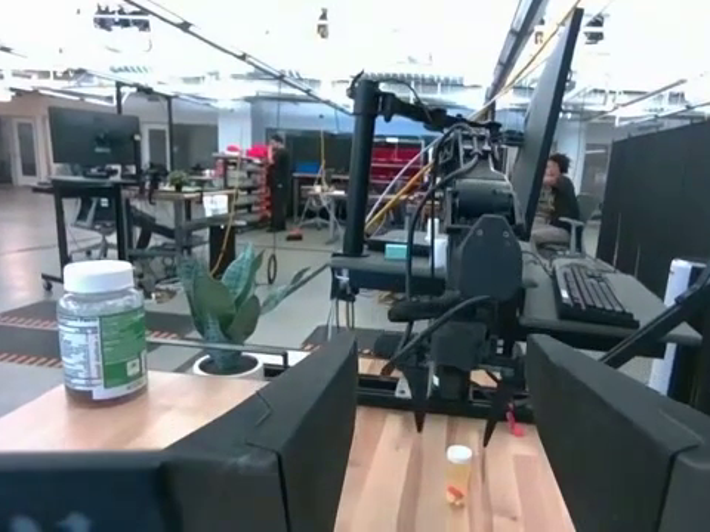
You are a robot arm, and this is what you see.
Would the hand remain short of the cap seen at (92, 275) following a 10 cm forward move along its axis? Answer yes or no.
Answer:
Yes.
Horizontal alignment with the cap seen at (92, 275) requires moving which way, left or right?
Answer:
left
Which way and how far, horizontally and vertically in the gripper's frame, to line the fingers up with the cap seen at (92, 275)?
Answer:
Left by 25.8 cm, then down by 7.9 cm.
